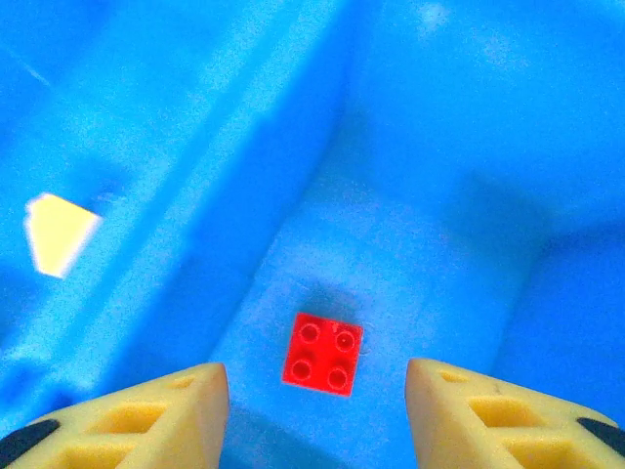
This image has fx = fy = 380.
The blue bin at (195,147) sits, compared with the small red brick at (323,353), to the left in the photo.
the depth move for the blue bin at (195,147) to reach the small red brick at (323,353), relative to the camera, is farther
The small red brick at (323,353) is the target; the vertical direction the blue bin at (195,147) needs to travel in the image is down.
